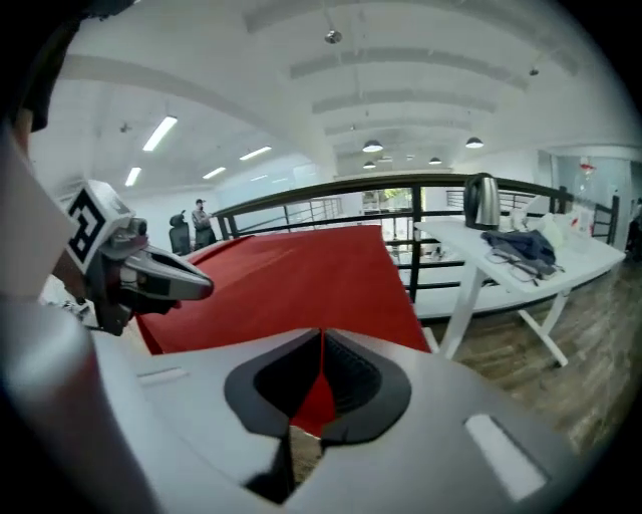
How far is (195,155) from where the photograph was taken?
4105mm

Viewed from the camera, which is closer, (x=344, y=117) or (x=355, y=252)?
(x=355, y=252)

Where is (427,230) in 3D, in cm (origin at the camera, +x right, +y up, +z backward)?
(42.6, 10.3, -54.1)

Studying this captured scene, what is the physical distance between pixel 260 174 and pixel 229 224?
5781 mm

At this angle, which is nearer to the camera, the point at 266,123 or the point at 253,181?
the point at 266,123

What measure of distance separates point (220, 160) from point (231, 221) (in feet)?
21.321

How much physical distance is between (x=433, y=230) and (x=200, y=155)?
24.147 ft

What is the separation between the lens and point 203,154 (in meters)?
4.279

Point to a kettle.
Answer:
(482,216)

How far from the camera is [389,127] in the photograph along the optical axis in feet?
13.699

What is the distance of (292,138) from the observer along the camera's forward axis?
8.319ft

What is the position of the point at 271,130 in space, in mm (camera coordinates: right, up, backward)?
(-800, 1972, -1921)

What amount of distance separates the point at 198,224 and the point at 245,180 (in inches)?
164.92

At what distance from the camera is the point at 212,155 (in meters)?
4.582

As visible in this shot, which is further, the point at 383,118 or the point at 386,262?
the point at 383,118

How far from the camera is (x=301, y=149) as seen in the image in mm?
3131

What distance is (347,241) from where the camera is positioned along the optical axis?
562mm

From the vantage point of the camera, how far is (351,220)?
0.966 metres
